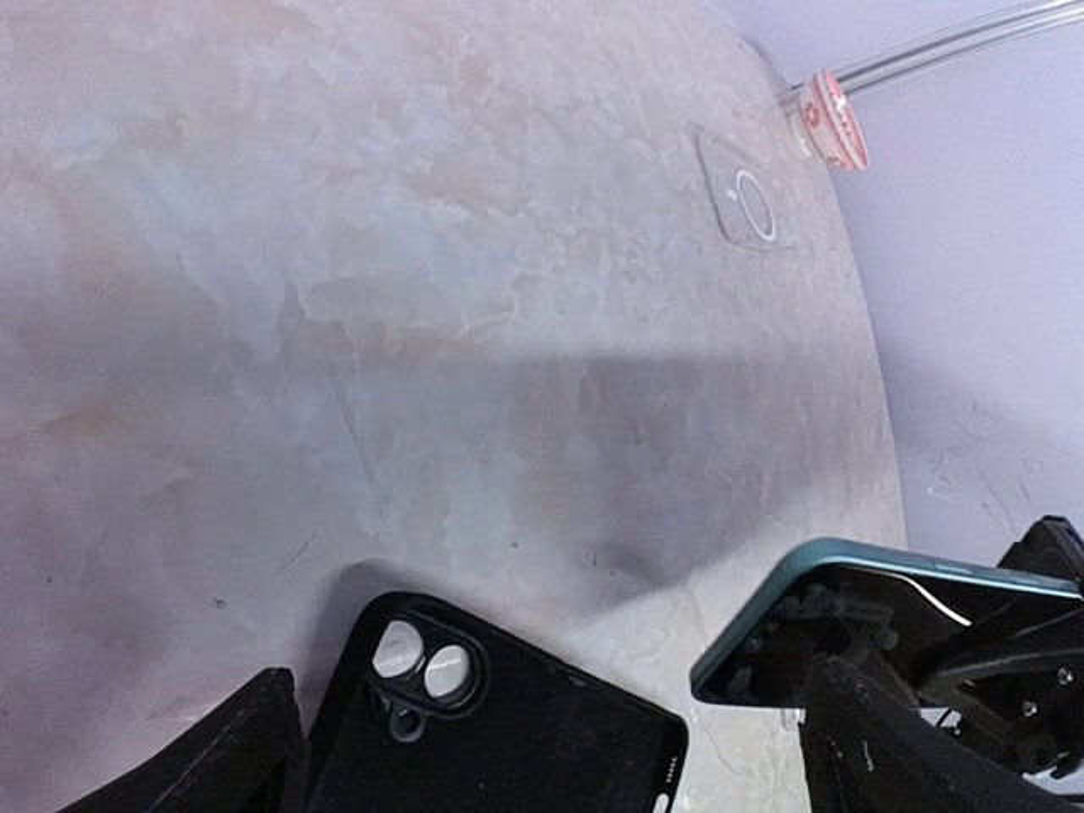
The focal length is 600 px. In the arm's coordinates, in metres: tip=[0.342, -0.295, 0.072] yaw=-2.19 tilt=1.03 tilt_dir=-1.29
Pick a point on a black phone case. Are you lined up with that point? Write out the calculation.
Black phone case: pixel (539, 737)
Where the gripper would land if it went straight down: (373, 663)
Gap right in the image ~ 0.058 m
Gap up in the image ~ -0.030 m
Image right, in the arm's axes = (cos(yaw), sin(yaw)) = (cos(-2.19), sin(-2.19)) = (-0.580, -0.814)
Image up, in the arm's axes = (-sin(yaw), cos(yaw)) = (0.814, -0.580)
Move = gap right * image right + gap up * image up = 0.058 * (-0.580, -0.814) + (-0.030) * (0.814, -0.580) = (-0.058, -0.030) m
New position = tip + move = (0.342, -0.295) + (-0.058, -0.030) = (0.284, -0.325) m
Length of the move = sqrt((-0.058)**2 + (-0.030)**2) = 0.065 m
Lined up (within 0.02 m)? 0.065 >= 0.02, so no
